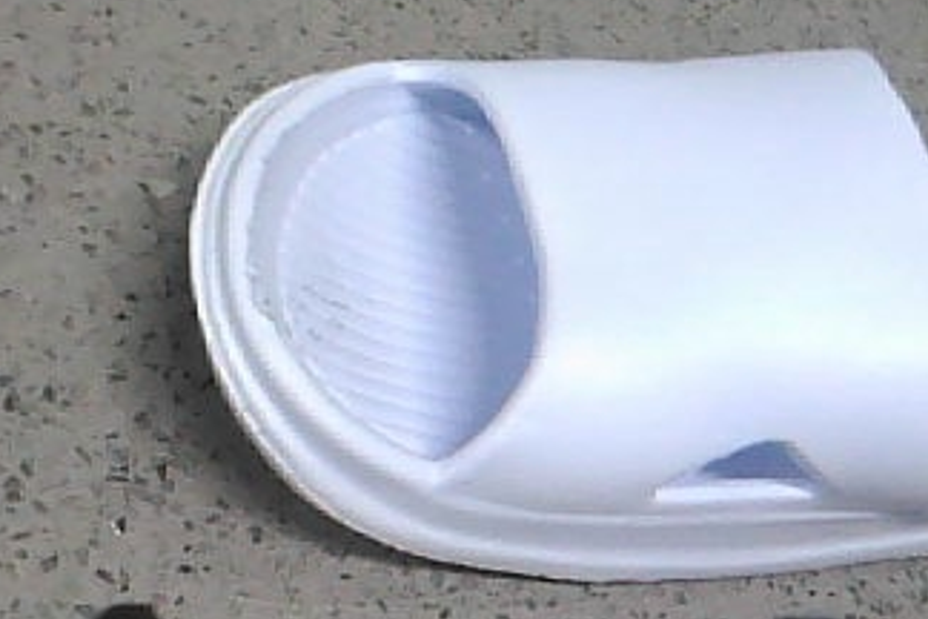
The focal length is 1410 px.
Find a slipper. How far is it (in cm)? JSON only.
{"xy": [545, 316], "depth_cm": 20.8}
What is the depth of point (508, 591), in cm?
23.6
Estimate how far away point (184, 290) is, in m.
0.24
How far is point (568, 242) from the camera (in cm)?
21.4
